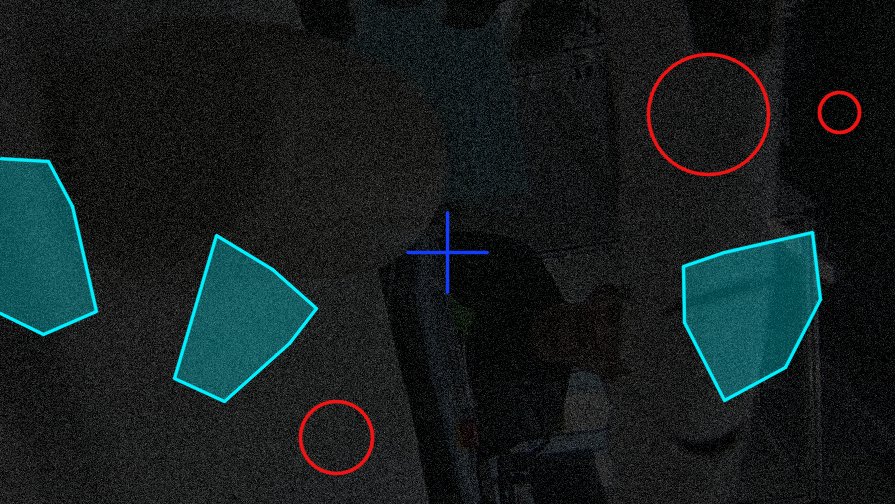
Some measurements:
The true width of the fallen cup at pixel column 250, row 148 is 6 cm.
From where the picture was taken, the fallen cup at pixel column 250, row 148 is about 14 cm away.
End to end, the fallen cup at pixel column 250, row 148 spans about 9 cm.
